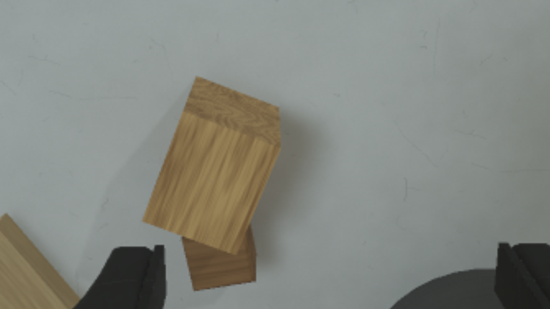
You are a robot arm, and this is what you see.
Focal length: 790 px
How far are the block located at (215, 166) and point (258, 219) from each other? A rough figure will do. Roughly 7 cm.
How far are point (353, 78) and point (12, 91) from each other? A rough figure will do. Roughly 15 cm.
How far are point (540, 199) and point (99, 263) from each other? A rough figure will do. Roughly 20 cm.
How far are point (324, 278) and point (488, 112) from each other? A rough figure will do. Roughly 10 cm.
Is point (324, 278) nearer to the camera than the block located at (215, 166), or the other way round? The block located at (215, 166).
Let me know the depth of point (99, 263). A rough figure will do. Roughly 36 cm.
